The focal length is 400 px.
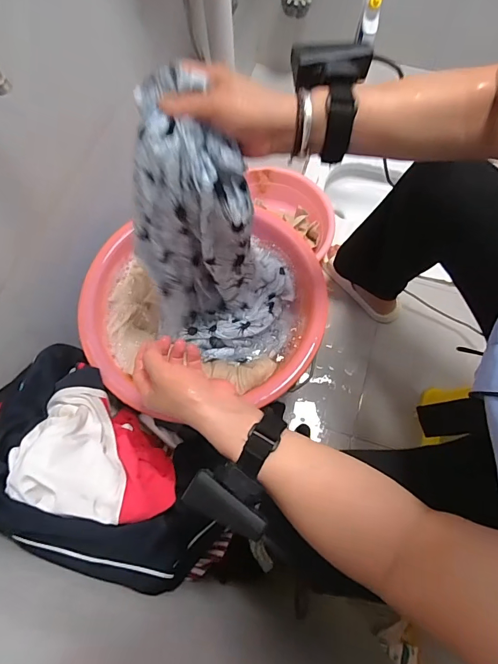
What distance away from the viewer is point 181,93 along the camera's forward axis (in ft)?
1.11

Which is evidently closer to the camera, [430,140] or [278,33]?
[430,140]

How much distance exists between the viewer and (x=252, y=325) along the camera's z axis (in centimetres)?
58.6

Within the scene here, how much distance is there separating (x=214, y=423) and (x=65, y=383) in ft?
0.88

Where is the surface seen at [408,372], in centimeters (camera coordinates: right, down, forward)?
(39.2, 9.8, 96.8)

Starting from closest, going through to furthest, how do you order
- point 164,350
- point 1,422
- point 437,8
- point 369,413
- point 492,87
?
point 492,87 < point 164,350 < point 1,422 < point 369,413 < point 437,8

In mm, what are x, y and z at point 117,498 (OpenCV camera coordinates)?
(-143, 182, 466)

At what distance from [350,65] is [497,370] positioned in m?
0.28

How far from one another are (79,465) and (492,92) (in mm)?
544

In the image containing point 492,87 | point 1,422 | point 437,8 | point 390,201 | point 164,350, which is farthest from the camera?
point 437,8

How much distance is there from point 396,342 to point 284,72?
932 millimetres

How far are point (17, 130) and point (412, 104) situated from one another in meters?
0.42

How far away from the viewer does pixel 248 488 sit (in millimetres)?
331

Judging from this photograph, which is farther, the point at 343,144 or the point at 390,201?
the point at 390,201

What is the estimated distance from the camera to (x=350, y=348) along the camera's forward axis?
872mm

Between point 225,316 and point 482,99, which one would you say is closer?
point 482,99

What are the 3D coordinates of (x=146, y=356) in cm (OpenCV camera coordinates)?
(-9.6, 2.3, 39.1)

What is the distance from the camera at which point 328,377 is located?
854 millimetres

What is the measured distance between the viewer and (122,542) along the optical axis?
17.75 inches

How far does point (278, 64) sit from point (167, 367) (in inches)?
48.45

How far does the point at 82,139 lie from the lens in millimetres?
529

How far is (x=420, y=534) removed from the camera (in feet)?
0.96

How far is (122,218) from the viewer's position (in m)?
0.62
